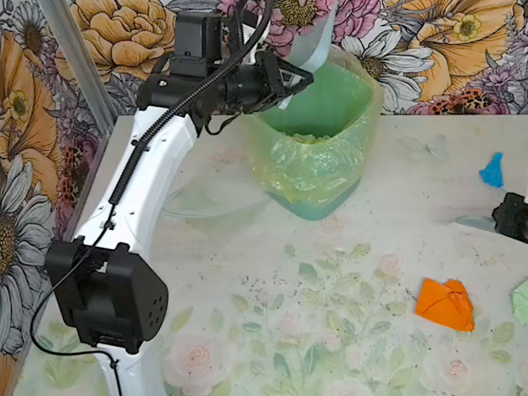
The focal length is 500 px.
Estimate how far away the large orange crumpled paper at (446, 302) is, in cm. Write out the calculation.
Endpoints: (418, 295), (474, 309)
Actual size ≈ 10.4 cm
Apparent size = √((474 − 418)² + (309 − 295)²) = 58 px
Distance = focal length × actual size / apparent size = 500 × 10.4 / 58 = 89.7 cm
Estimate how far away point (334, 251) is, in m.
1.00
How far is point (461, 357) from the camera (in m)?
0.86
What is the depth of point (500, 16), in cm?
105.8
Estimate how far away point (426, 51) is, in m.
1.12
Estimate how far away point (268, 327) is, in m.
0.90
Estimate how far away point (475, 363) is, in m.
0.87
